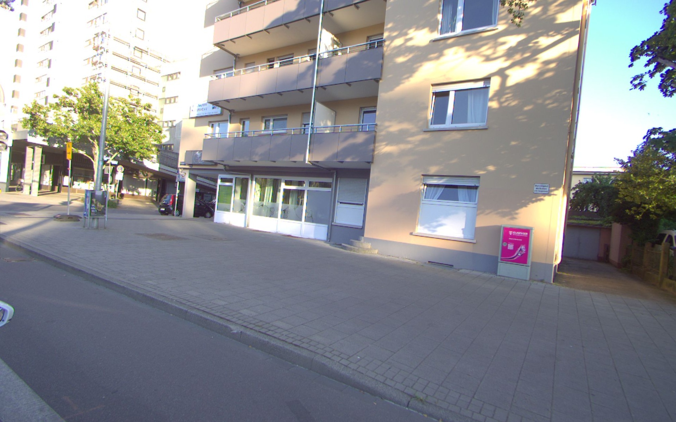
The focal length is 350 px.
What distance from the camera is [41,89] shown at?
2473 inches

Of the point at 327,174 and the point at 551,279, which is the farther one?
the point at 327,174

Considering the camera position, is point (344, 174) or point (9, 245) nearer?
point (9, 245)

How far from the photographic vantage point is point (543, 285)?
8.55 meters

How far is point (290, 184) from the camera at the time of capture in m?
16.7

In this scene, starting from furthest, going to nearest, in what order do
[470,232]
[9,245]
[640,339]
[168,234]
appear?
[168,234]
[470,232]
[9,245]
[640,339]

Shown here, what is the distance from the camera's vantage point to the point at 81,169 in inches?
1673

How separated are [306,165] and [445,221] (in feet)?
21.9

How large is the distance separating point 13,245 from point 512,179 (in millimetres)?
12293

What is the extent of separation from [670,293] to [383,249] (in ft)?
26.4

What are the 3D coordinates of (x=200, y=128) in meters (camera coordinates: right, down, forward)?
(-7.88, -5.05, 19.76)

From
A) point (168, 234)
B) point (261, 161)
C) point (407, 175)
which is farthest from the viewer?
point (261, 161)

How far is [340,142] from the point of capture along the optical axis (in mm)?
12486

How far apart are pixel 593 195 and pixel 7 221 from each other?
3950 centimetres

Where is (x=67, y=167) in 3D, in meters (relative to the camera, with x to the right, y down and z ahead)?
(-31.70, -6.00, 40.51)

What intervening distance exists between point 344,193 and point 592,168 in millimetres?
54419

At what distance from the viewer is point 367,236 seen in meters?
12.0

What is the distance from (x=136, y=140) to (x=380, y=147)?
26.5 meters

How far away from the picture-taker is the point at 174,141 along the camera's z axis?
5213 centimetres

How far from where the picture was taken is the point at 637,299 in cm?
799

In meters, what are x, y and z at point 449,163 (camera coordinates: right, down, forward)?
(3.32, -1.66, 10.47)

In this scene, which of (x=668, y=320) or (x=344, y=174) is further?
(x=344, y=174)

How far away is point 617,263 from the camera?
63.1 ft
